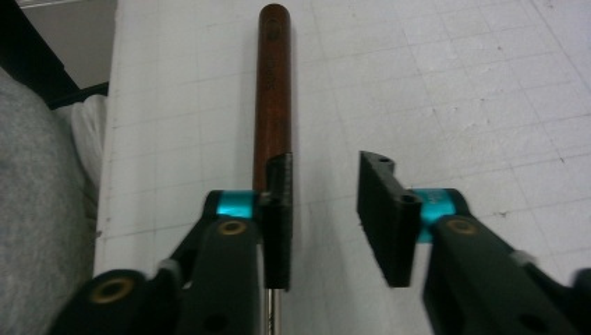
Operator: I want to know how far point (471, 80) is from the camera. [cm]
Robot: 15.6
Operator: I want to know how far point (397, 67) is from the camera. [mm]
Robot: 162
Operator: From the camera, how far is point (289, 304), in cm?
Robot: 12.3
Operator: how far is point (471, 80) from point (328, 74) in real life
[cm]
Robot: 7.4
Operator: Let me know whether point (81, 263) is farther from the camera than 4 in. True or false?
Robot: true
